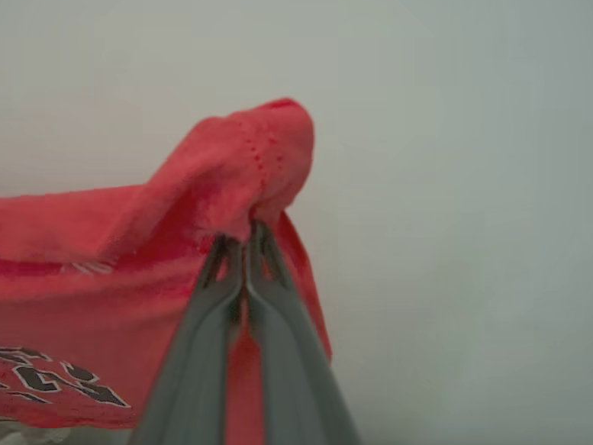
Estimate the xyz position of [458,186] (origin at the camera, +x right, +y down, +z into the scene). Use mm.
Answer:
(102, -23, 257)

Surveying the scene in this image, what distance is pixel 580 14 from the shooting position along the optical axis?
0.685 feet

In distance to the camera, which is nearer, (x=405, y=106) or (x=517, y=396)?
(x=405, y=106)

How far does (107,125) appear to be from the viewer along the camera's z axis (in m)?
0.234

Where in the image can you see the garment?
(19, 260)

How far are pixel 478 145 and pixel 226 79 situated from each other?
159mm

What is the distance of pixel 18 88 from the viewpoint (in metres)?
0.221

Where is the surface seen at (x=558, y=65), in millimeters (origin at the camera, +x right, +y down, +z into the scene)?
(143, -87, 222)

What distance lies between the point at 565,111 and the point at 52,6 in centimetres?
30.8

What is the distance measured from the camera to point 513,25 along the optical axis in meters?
0.211

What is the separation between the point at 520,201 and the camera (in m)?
0.262

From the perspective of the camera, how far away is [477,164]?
0.250 m

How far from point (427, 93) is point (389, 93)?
2.2 cm

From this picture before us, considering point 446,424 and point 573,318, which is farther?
point 446,424

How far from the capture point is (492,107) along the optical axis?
0.232m

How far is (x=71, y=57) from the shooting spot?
21.2 centimetres

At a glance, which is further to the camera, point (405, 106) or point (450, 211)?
point (450, 211)

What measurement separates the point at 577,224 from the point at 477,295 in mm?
78
